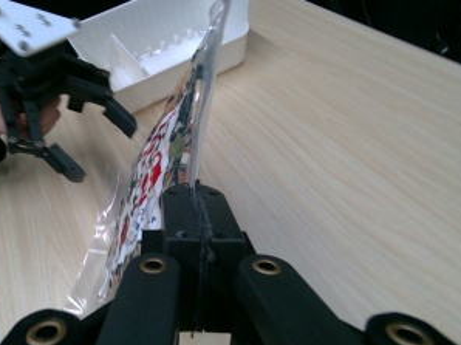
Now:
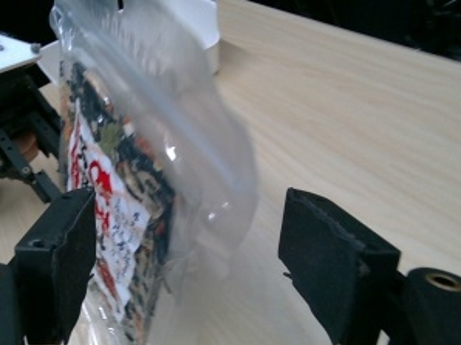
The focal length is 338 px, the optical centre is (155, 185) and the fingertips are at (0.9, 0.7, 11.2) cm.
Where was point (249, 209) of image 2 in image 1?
[265, 201]
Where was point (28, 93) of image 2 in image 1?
[60, 67]
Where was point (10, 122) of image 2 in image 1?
[42, 95]
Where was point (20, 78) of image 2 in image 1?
[59, 52]
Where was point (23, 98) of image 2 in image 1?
[55, 72]
